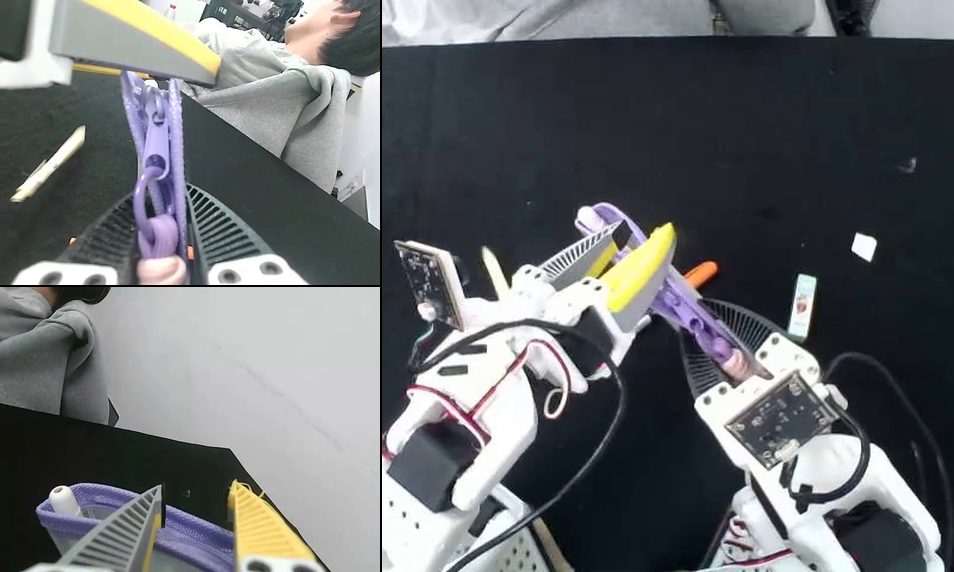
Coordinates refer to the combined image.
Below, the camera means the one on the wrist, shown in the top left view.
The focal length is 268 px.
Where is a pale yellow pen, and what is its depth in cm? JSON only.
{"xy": [49, 165], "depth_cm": 31.3}
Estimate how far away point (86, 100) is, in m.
0.43
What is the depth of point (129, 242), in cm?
8.8
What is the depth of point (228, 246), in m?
0.09
